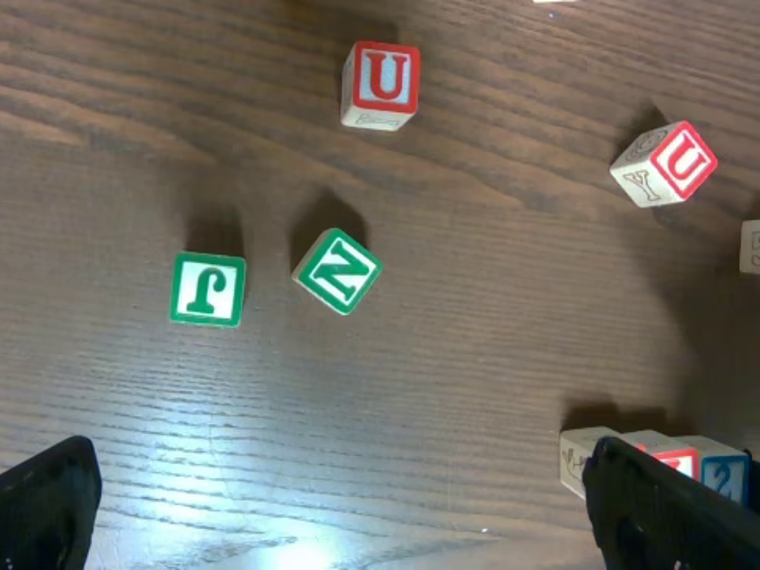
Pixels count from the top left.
(1) The blue-printed cube at pixel (722,459) sits on which side of the fingers, left or right? Reply in plain English.
Solution: To line up with the blue-printed cube at pixel (722,459), the gripper must shift right.
(2) how much to move the arm left or right and up or down so it lines up with the block at pixel (667,163)
Reply in plain English.
Solution: The horizontal and vertical correction to target the block at pixel (667,163) is 16.5 cm right and 1.5 cm up.
(3) Tell me how much farther the gripper must advance to line up with the blue-printed cube at pixel (722,459). Reply in plain English.
Solution: The along-axis distance from the fingertips to the blue-printed cube at pixel (722,459) works out to 12.8 cm.
(4) What forward advance puts the fingertips level with the block at pixel (667,163)? Reply in plain English.
Solution: The gripper's remaining advance to be level with the block at pixel (667,163) is 18.5 cm.
